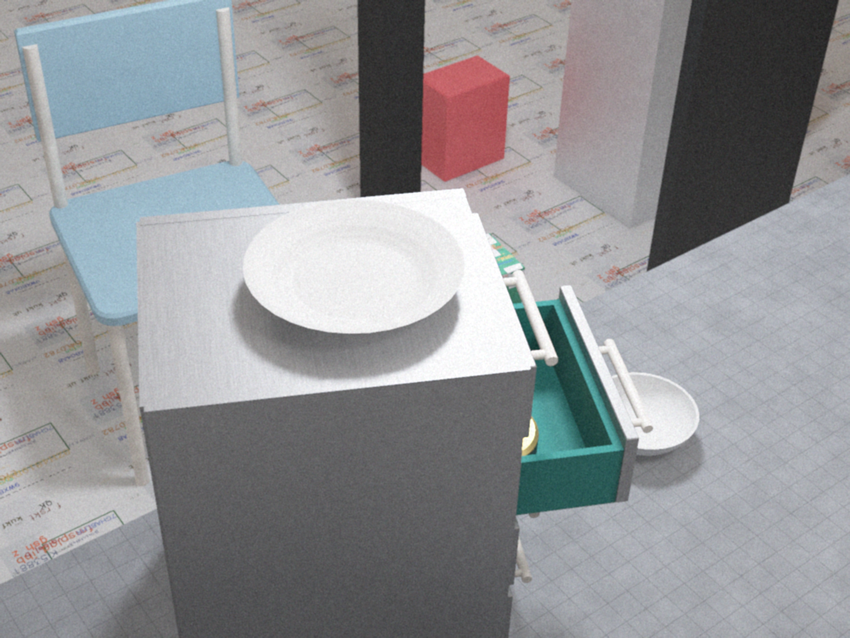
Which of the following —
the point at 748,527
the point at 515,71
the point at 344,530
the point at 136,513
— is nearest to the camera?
the point at 344,530

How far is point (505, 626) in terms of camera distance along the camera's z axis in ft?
4.133

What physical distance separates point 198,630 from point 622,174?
92.98 inches

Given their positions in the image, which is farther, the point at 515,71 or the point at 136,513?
the point at 515,71

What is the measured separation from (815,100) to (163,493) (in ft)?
10.896

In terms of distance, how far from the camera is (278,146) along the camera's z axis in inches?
143.03

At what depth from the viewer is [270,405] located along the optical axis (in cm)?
98.3

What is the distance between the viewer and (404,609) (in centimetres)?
117.9

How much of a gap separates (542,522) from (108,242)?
1350 mm

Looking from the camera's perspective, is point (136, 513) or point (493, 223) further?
point (493, 223)

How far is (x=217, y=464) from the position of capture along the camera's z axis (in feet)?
3.325

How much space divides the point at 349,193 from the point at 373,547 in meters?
2.410

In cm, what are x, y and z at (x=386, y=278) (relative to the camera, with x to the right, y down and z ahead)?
(-3.4, -3.5, 109.3)

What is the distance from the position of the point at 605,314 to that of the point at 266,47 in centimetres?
264.5

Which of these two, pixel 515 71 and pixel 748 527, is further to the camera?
pixel 515 71

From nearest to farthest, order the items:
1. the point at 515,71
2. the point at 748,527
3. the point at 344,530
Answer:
the point at 344,530
the point at 748,527
the point at 515,71

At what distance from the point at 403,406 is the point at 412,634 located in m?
0.303

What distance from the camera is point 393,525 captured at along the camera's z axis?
1100 millimetres

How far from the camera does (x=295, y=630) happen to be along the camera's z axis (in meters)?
1.168

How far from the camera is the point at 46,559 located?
2448 mm

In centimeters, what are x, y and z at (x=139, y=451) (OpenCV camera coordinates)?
(-58.0, 26.8, 253.8)

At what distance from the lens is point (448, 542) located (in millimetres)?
1129

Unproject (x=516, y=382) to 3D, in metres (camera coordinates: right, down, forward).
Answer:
(0.075, 0.052, 1.018)
